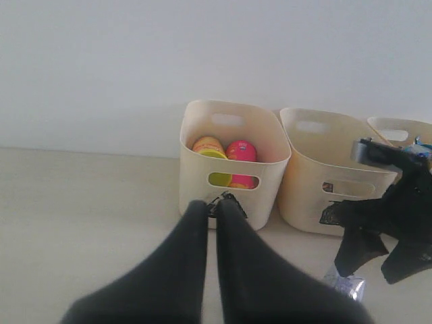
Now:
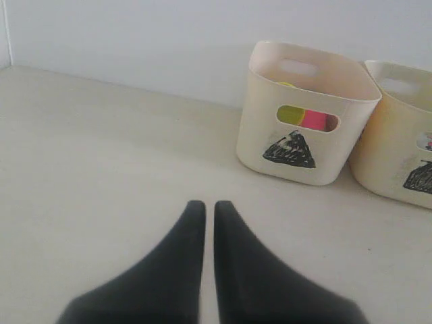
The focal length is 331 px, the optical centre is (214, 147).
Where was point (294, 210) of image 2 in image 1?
hidden
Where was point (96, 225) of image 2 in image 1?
[53, 312]
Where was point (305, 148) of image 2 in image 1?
[236, 203]
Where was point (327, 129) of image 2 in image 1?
[251, 187]
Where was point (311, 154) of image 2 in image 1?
[242, 207]
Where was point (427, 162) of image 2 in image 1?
[334, 202]
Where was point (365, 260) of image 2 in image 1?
hidden
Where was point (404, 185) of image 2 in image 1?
[320, 222]
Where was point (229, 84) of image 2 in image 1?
[167, 138]
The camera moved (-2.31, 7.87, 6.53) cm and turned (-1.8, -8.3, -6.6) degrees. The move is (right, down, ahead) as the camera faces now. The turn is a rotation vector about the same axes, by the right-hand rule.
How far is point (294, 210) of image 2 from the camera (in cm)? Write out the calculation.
Match in image 1: hidden, so can't triangulate
Estimated depth ≈ 43.2 cm
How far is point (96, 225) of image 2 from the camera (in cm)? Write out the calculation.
Match in image 1: (53, 312)
Lens distortion: small
With the camera's turn undone = (53, 312) rotated by (1.8, 8.3, 6.6) degrees = (95, 275)
Shift in y = 275 − 225 = 50 px
Pixels from centre = 275 − 147 = 128 px
Depth = (focal length × move down − pixels from centre × move ahead) / shift = (331 × 7.87 − 128 × 6.53) / 50 = (2604.97 − 835.84) / 50 = 1769.13 / 50 = 35.4 cm
